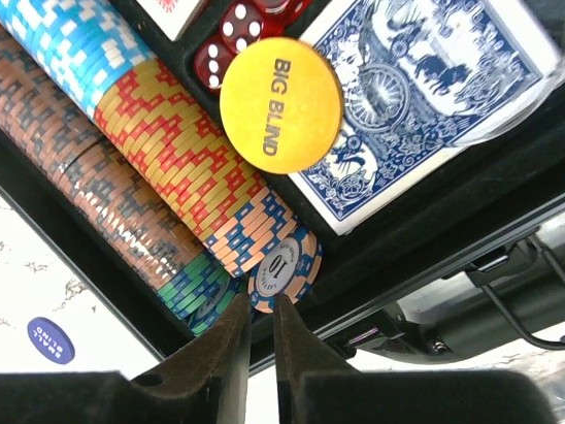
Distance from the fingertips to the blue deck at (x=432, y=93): 3.6 in.
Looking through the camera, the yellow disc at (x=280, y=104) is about 5.7 in away.
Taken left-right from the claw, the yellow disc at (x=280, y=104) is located 0.3 in right.
